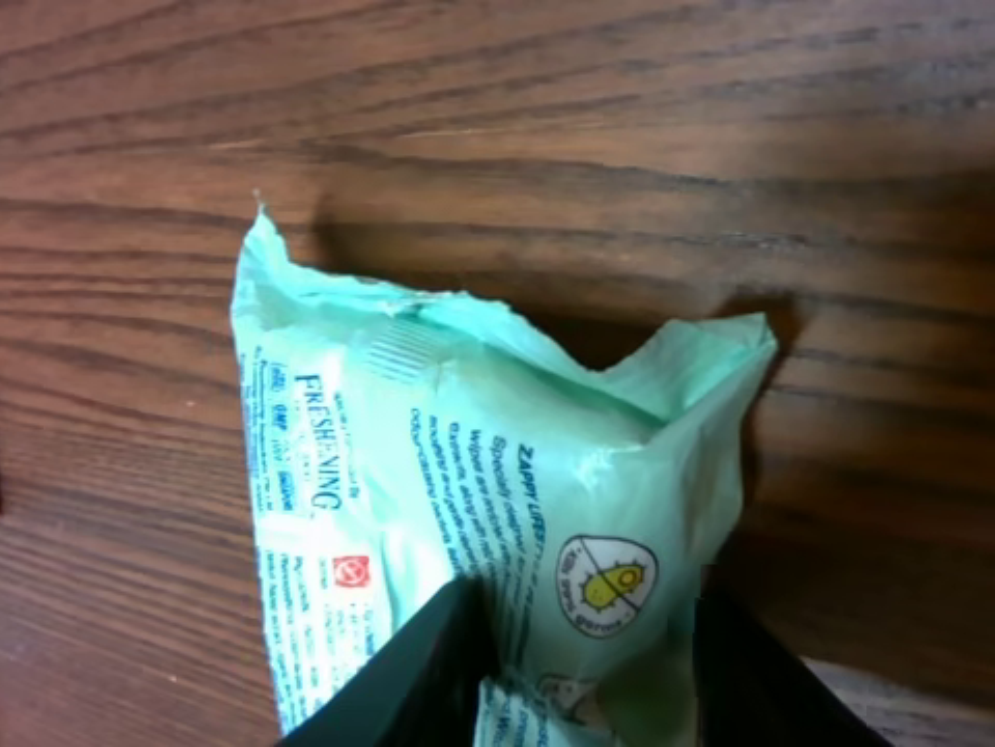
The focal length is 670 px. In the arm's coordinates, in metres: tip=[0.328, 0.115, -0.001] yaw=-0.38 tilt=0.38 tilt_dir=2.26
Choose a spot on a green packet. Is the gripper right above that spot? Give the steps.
Green packet: at (457, 478)
Where the gripper would land: (593, 617)
Offset right in the image ≈ -0.017 m
Offset up in the image ≈ 0.021 m
Image right, in the arm's axes = (cos(yaw), sin(yaw)) = (cos(-0.38), sin(-0.38)) = (0.929, -0.371)
Image up, in the arm's axes = (-sin(yaw), cos(yaw)) = (0.371, 0.929)
Move = offset right × image right + offset up × image up = -0.017 × (0.929, -0.371) + 0.021 × (0.371, 0.929) = (-0.008, 0.026) m
New position = tip + move = (0.328, 0.115) + (-0.008, 0.026) = (0.320, 0.141) m
Distance to move = √((-0.008)² + 0.026²) = 0.027 m
Lined up (within 0.02 m)? 0.027 ≥ 0.02, so no
